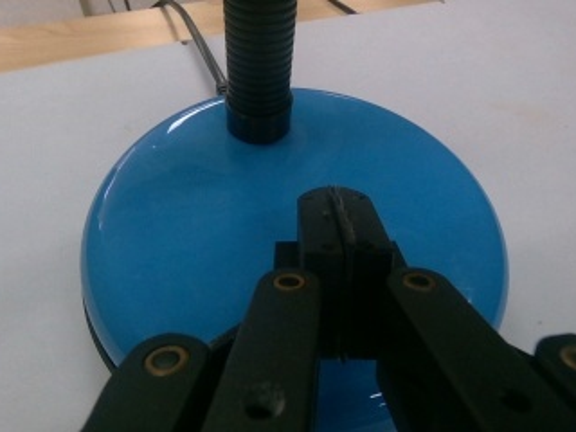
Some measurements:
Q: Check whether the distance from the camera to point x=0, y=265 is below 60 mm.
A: No
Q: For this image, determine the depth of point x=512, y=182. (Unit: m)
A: ~0.176 m
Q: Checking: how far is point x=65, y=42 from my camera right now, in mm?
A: ~281 mm
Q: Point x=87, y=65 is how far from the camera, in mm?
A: ~221 mm
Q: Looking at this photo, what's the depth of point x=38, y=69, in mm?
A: ~217 mm
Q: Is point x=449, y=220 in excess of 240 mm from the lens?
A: No
